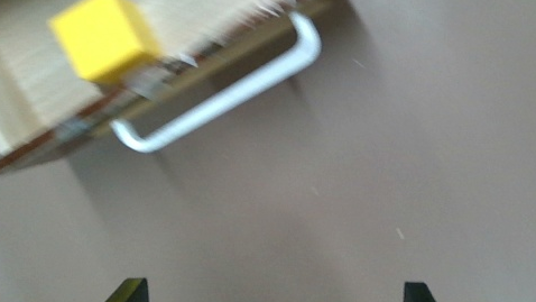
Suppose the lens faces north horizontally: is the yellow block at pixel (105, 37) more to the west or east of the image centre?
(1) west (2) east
(1) west

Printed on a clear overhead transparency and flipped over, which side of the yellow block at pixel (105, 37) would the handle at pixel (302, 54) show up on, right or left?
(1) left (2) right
(1) left

